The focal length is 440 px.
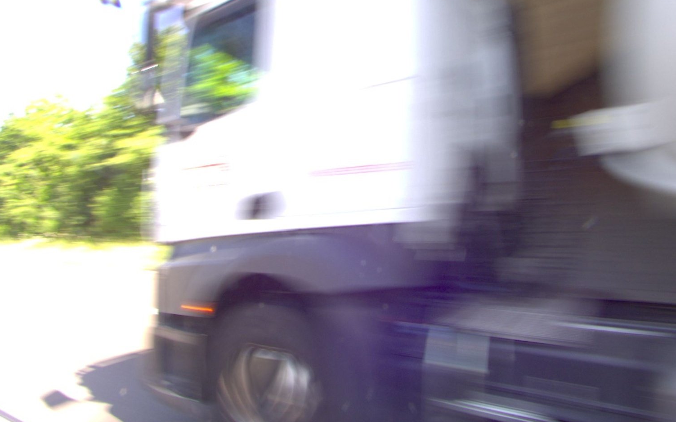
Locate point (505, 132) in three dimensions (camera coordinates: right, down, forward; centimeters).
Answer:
(71, -32, 186)

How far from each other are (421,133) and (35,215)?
1316 inches

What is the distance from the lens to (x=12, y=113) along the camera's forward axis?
109 feet

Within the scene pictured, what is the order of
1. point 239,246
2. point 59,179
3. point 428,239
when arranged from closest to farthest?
point 428,239 → point 239,246 → point 59,179

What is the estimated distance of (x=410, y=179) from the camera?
6.88ft

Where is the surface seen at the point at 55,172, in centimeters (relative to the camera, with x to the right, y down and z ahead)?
(-1898, -246, 3024)

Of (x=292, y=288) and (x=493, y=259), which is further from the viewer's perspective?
(x=292, y=288)

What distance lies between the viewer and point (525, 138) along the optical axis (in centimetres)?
181

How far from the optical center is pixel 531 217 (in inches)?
71.2

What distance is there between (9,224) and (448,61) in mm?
37399

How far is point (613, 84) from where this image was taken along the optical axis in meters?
3.33

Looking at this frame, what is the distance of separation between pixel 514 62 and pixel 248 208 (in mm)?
1675

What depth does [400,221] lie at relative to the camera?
2.12m

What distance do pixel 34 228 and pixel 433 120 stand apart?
3267 centimetres

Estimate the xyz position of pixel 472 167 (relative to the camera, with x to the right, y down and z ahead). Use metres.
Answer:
(0.59, -0.18, 1.93)

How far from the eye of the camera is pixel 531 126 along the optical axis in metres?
1.80

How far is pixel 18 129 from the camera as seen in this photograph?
32083mm

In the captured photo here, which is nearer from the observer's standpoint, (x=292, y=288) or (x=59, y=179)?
(x=292, y=288)

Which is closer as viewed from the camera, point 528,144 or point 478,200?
point 528,144

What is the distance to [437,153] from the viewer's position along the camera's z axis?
2017 millimetres

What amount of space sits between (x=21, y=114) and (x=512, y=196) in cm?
4044

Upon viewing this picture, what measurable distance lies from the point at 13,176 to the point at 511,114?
39.5 meters

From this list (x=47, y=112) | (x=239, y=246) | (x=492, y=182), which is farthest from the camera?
(x=47, y=112)
